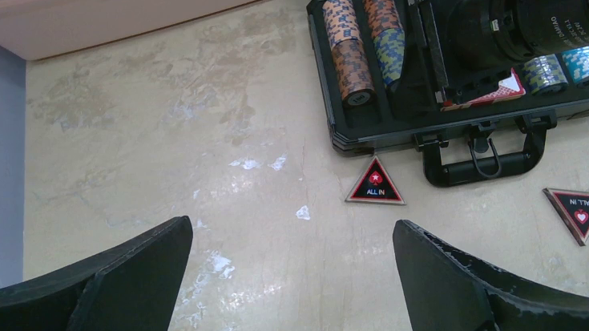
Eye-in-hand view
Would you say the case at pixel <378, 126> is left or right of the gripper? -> Right.
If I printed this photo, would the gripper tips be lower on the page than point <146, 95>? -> Yes.
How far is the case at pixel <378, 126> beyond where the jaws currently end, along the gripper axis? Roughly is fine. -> 21 cm.
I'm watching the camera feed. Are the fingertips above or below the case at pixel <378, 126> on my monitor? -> Below.
